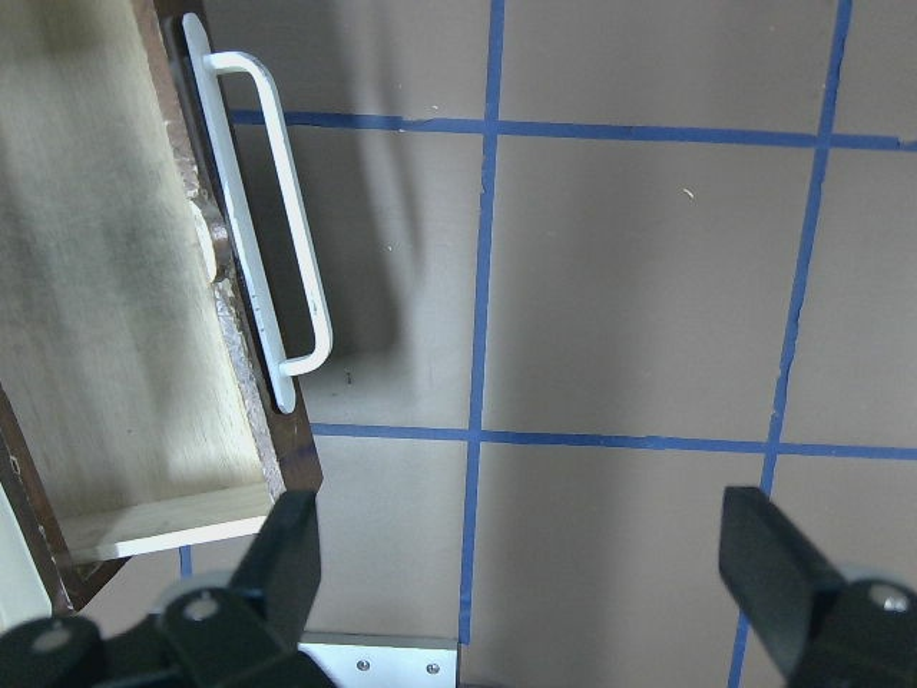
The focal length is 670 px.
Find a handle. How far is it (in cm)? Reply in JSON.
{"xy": [208, 63], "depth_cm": 32.5}
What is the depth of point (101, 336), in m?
0.42
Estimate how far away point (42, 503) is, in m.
0.35
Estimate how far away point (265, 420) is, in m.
0.35
